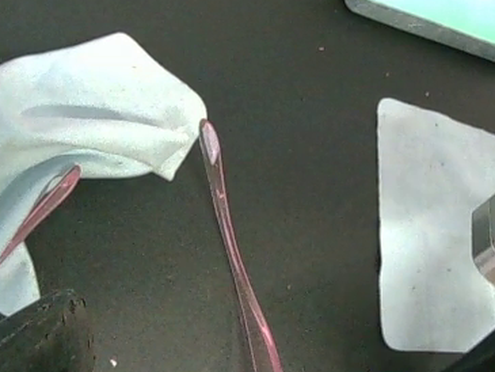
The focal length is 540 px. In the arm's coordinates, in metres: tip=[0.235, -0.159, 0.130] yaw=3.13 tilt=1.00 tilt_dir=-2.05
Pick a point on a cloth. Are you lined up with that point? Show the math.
Cloth: pixel (442, 166)
Spot straight below the gripper: (117, 339)
Gap right in the picture ~ 0.174 m
Gap up in the picture ~ 0.100 m
Picture right, in the arm's axes = (cos(yaw), sin(yaw)) = (cos(3.13), sin(3.13)) = (-1.000, 0.012)
Picture up, in the arm's axes = (-sin(yaw), cos(yaw)) = (-0.012, -1.000)
Move = gap right * picture right + gap up * picture up = 0.174 * (-1.000, 0.012) + 0.100 * (-0.012, -1.000) = (-0.175, -0.098) m
New position = tip + move = (0.235, -0.159) + (-0.175, -0.098) = (0.060, -0.257) m
Length of the move = sqrt((-0.175)**2 + (-0.098)**2) = 0.201 m
Lined up (within 0.02 m)? 0.201 >= 0.02, so no
